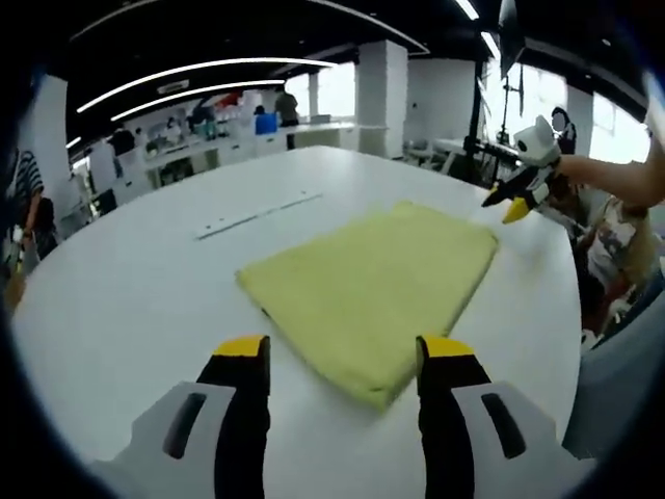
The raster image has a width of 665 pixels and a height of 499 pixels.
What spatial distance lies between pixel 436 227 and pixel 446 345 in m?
0.304

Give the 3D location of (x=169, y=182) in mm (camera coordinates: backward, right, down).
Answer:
(-3376, -3542, -1294)

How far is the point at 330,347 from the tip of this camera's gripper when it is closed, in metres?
0.068

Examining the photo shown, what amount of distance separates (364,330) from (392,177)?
1.722 feet

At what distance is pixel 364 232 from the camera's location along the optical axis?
34.6 centimetres

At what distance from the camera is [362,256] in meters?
0.294

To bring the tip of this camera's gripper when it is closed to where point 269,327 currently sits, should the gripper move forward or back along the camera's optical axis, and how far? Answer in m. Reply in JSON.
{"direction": "forward", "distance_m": 0.075}

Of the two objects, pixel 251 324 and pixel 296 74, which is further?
pixel 296 74

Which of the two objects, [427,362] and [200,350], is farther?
[200,350]

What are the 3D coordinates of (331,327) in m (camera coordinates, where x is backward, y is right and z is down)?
(-0.198, -0.010, 0.077)

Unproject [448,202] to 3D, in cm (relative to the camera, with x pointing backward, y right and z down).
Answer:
(-47.4, 25.1, -10.2)

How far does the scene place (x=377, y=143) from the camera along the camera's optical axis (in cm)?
385.9

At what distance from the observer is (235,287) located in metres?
0.244

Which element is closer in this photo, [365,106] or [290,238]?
[290,238]

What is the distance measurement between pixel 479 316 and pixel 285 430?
222 mm

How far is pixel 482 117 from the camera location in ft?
2.090

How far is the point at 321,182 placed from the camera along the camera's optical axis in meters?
0.569

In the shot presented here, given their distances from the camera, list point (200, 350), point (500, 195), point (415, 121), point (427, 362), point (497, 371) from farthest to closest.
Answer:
point (415, 121)
point (500, 195)
point (200, 350)
point (497, 371)
point (427, 362)

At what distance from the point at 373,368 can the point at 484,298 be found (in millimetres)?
164

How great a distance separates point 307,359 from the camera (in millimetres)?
170

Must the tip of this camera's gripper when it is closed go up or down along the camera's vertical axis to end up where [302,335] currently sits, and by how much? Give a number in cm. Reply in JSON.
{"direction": "down", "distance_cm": 3.2}

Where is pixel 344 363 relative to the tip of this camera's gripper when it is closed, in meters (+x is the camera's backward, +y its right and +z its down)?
(-0.043, 0.004, 0.049)

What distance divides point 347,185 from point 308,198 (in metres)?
0.125

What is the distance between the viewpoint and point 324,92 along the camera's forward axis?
199.40 inches

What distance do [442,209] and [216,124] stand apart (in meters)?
5.946

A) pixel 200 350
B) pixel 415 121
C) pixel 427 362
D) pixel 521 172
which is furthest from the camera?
pixel 415 121

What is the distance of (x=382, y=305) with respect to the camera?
224 millimetres
